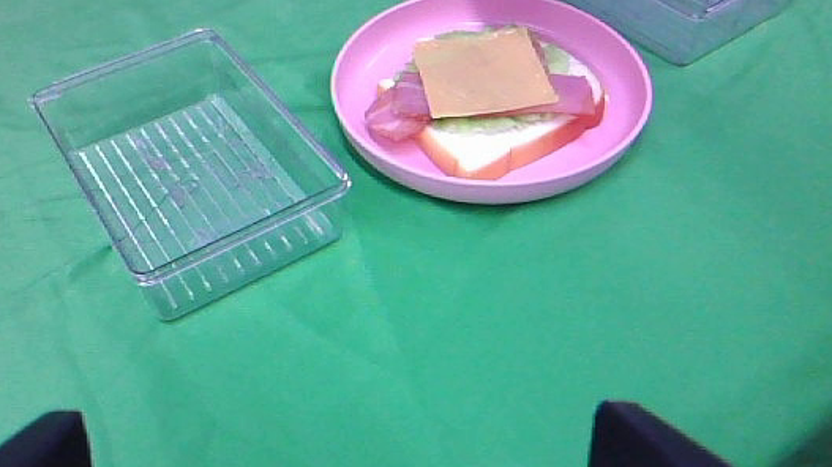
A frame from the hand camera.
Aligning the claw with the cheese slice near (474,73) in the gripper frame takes 99mm to the right and 1mm up.
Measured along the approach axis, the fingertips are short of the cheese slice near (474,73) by 428mm.
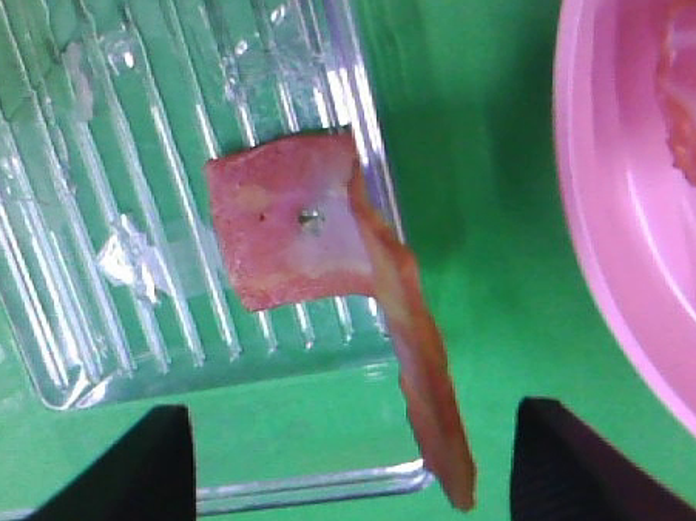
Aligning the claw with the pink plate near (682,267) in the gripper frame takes 76mm to the right and 9mm up.
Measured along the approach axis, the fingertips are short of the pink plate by 57mm.
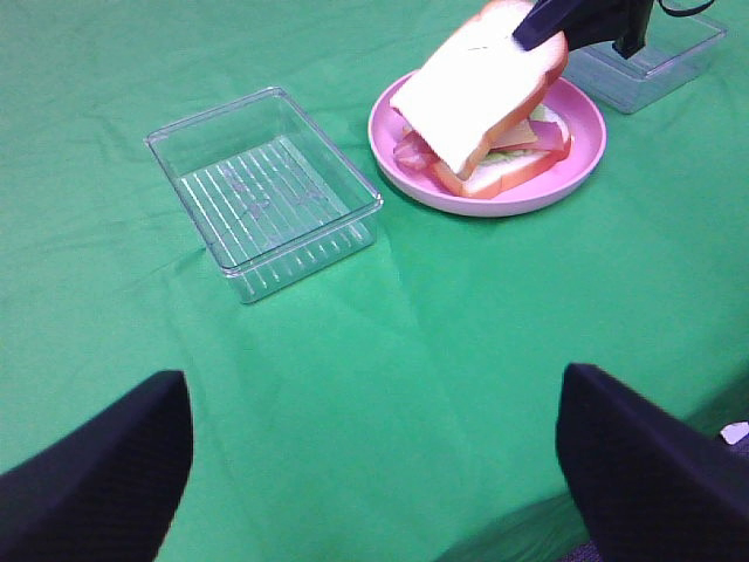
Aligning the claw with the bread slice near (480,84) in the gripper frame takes 91mm to the right and 36mm up.
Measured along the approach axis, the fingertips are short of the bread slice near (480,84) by 371mm.
